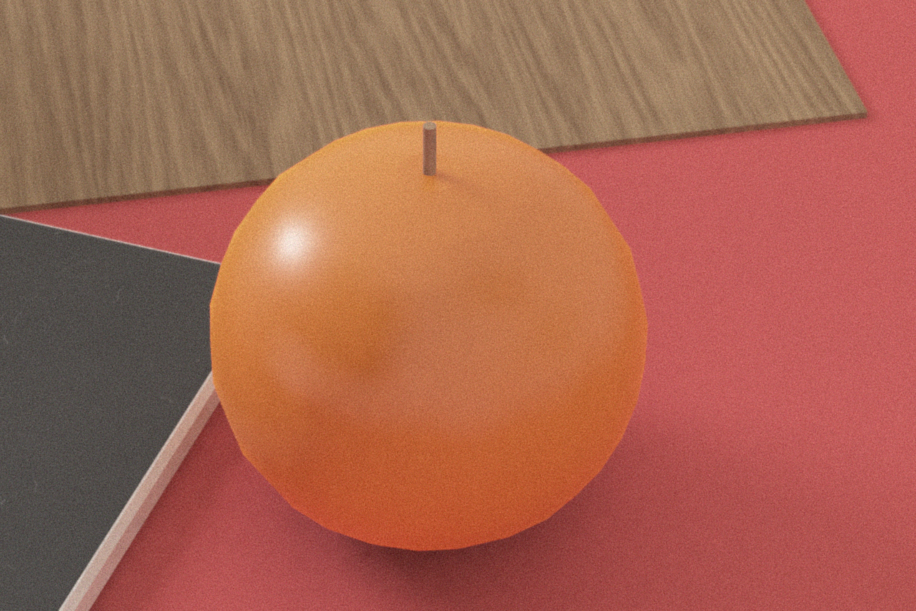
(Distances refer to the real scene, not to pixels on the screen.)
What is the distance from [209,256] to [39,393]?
0.06m

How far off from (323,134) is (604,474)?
0.422 ft

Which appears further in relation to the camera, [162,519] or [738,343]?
[738,343]

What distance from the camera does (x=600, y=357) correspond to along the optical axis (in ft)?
1.62

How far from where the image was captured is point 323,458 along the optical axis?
0.49 m

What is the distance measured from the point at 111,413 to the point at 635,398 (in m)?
0.11

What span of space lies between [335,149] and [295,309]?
3.8cm

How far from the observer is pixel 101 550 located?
1.698 ft

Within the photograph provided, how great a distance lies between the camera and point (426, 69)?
0.66 metres

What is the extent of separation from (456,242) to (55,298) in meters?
0.12

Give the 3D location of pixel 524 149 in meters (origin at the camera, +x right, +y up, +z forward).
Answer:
(0.012, 0.029, 0.513)

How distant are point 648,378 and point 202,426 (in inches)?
3.65

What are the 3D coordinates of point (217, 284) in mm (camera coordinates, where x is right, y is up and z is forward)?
(-45, 4, 514)

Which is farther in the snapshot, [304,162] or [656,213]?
[656,213]

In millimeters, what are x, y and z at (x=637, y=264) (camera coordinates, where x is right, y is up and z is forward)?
(39, 9, 601)

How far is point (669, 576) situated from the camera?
525 millimetres

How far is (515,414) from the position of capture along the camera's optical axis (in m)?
0.49

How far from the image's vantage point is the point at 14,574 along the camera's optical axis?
51.2 centimetres

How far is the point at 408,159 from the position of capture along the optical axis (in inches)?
19.69

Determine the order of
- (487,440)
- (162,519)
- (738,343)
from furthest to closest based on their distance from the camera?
(738,343) > (162,519) > (487,440)

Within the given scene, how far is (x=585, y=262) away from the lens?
495 mm

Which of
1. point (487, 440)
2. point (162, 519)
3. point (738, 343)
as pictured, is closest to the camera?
point (487, 440)

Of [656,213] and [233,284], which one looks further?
[656,213]
